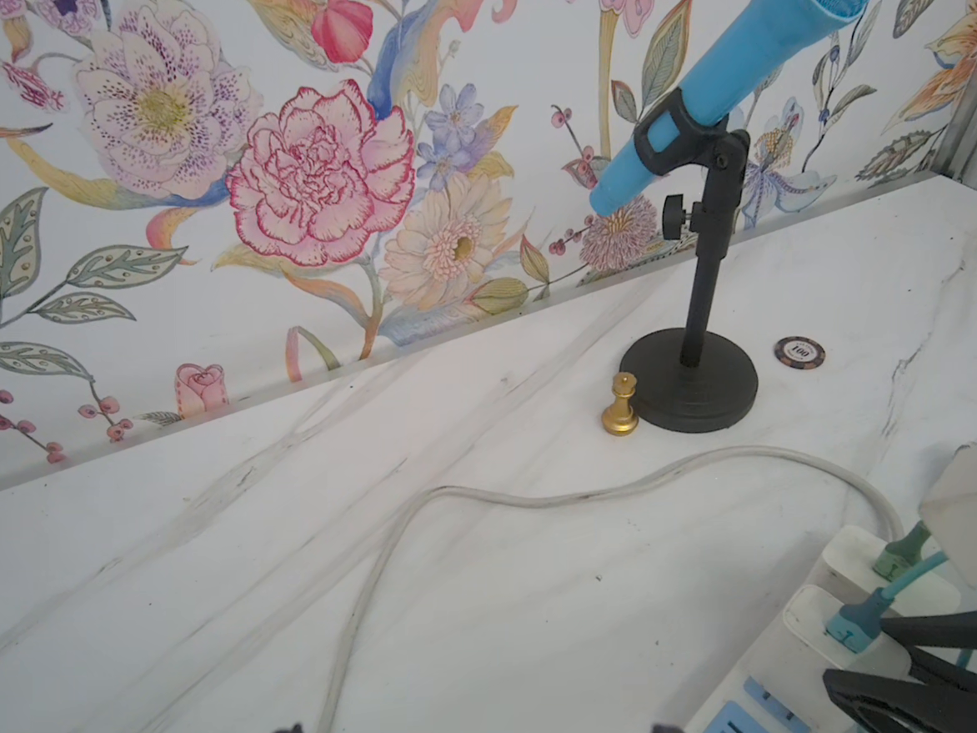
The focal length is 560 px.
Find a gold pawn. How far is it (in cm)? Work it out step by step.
Pixel: (617, 417)
Edge pixels: (619, 373), (619, 435)
Apparent size = 435 - 373 = 62 px
Actual size ≈ 4.8 cm
Distance = focal length × actual size / apparent size = 560 × 4.8 / 62 = 43.4 cm
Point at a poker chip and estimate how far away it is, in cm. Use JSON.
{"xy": [800, 350], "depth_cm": 49.7}
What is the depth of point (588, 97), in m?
0.497
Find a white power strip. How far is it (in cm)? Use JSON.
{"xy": [767, 722], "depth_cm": 28.2}
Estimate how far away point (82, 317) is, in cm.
45.6
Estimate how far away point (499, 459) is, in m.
0.449
